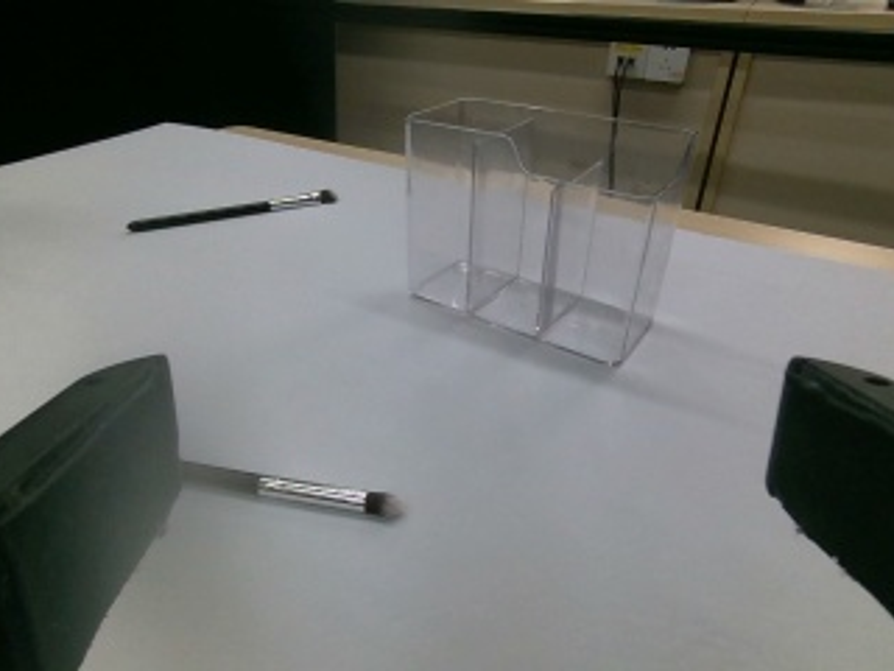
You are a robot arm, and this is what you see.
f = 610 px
Hey, how wide's the organizer? Use a full sentence.
The organizer is roughly 12.8 cm across.

depth from camera for the silver ferrule seen at (305, 493)
Use a full sentence.
Seen from the camera, the silver ferrule seen at (305, 493) lies at a depth of 22.3 cm.

which is deeper the organizer or the pen seen at (317, 197)
Use a full sentence.
Of the organizer and the pen seen at (317, 197), the one with the larger depth is the pen.

